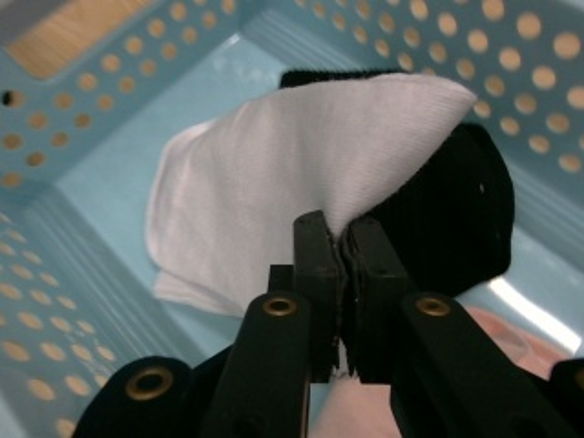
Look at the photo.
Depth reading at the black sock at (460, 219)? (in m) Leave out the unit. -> 0.166
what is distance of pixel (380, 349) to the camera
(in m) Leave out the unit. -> 0.078
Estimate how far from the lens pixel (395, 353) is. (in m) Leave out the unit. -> 0.077
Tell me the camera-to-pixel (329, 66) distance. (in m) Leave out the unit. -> 0.228
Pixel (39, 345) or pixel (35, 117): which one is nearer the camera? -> pixel (39, 345)
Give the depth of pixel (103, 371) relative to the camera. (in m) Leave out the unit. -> 0.149
